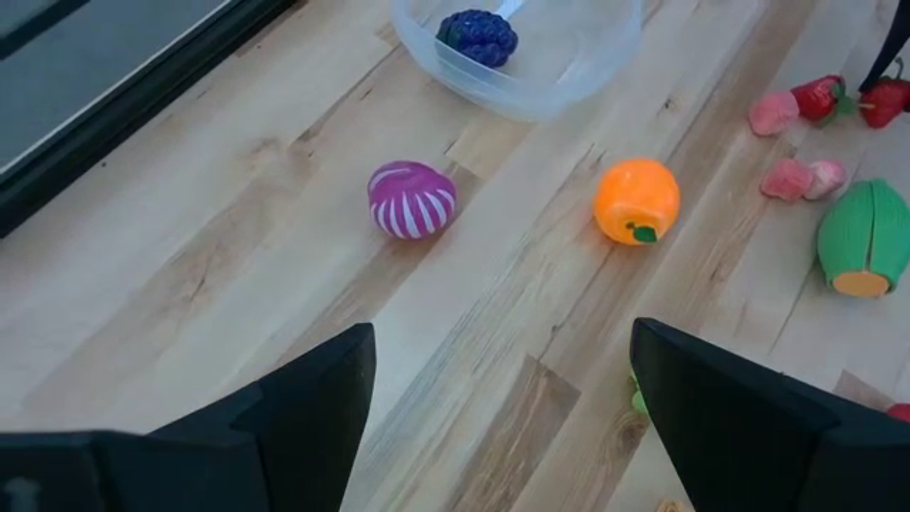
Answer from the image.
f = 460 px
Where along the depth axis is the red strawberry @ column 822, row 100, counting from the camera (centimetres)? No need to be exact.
35 centimetres
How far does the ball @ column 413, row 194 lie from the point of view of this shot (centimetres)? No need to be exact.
27 centimetres
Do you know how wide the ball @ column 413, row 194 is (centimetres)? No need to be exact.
5 centimetres
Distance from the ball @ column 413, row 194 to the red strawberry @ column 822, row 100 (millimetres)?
323 millimetres
